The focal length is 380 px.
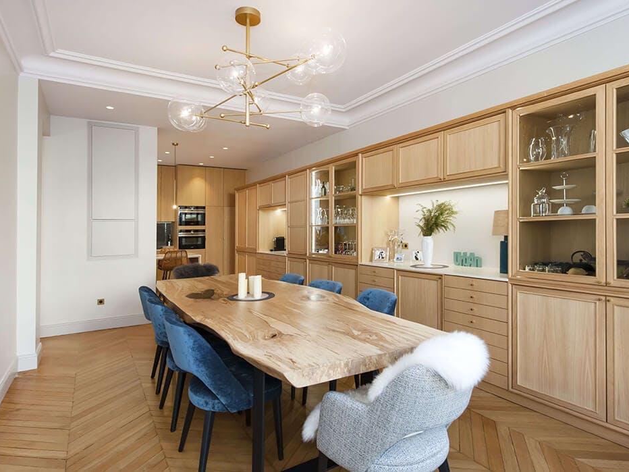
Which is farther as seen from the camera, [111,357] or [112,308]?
[112,308]

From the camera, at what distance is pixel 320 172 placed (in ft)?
16.9

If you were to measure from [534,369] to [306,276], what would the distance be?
316cm

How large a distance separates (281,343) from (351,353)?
327mm

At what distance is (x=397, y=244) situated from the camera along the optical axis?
443 cm

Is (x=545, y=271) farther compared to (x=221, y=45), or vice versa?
(x=221, y=45)

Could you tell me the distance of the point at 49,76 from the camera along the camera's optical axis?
3.58 meters

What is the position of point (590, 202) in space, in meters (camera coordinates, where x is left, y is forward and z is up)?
(-1.75, 2.39, 0.21)

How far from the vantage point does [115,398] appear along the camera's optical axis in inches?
113

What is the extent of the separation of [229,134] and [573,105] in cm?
430

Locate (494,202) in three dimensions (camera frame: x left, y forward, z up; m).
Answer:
(-1.64, 3.45, 0.31)

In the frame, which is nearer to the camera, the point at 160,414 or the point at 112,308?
the point at 160,414

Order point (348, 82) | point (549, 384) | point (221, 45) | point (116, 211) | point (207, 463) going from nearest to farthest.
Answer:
point (207, 463) → point (549, 384) → point (221, 45) → point (348, 82) → point (116, 211)

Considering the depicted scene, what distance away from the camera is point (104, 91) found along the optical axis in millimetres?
3861

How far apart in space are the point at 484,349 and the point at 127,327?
15.8 feet

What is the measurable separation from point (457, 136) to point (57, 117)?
15.1 feet

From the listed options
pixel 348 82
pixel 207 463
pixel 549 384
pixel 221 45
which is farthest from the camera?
pixel 348 82

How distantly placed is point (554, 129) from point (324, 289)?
2.13m

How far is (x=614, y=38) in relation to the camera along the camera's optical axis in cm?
254

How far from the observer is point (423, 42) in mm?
3211

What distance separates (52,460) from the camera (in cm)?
210

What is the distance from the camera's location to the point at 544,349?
254cm

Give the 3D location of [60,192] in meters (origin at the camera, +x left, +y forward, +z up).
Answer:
(3.07, 4.67, 0.52)
